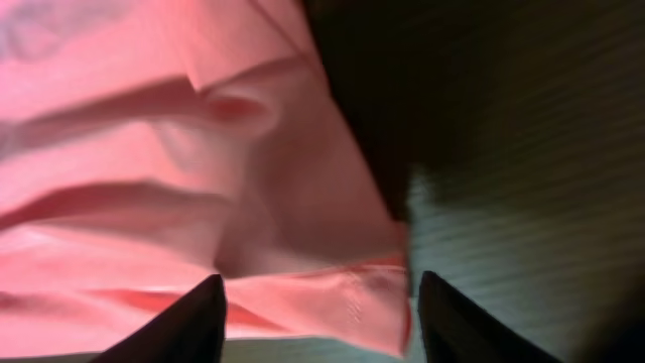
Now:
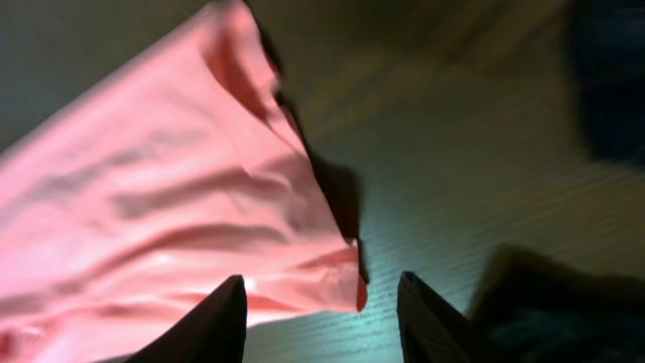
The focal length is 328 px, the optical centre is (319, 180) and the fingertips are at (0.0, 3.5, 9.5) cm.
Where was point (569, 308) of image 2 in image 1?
out of view
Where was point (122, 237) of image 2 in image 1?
out of view
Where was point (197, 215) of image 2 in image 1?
[99, 165]
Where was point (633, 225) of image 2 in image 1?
out of view
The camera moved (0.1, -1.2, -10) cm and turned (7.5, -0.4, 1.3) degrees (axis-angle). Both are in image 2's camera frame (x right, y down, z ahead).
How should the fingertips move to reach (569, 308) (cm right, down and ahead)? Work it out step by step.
In image 1: out of view, so can't triangulate
Depth by eye ≈ 18.6 cm
Right of the camera ≈ 14.4 cm
Down from the camera ≈ 7.3 cm
From the fingertips = (right, down, depth) - fingertips = (14.4, 7.3, 18.6) - (0.0, 3.5, 9.5) = (14.4, 3.8, 9.1) cm
Between the fingers? no
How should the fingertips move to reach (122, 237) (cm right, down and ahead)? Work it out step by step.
In image 1: out of view, so can't triangulate
Depth by eye ≈ 26.9 cm
Right of the camera = (x - centre x) · depth / focal length = (122 - 319) · 26.9 / 328 = -16.2 cm
Down from the camera = (y - centre y) · depth / focal length = (237 - 180) · 26.9 / 328 = 4.7 cm
From the fingertips = (right, down, depth) - fingertips = (-16.2, 4.7, 26.9) - (0.0, 3.5, 9.5) = (-16.2, 1.2, 17.4) cm
Between the fingers? no
